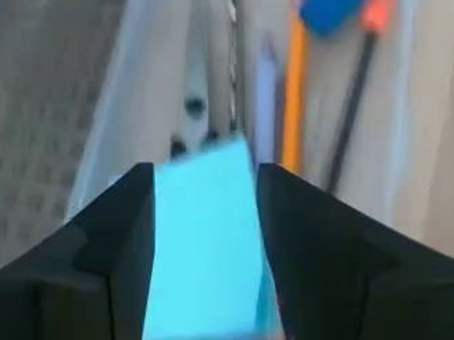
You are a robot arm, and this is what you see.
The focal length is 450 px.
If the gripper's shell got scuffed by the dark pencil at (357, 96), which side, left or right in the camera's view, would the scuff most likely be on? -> right
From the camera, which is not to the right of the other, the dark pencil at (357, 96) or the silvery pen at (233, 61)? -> the silvery pen
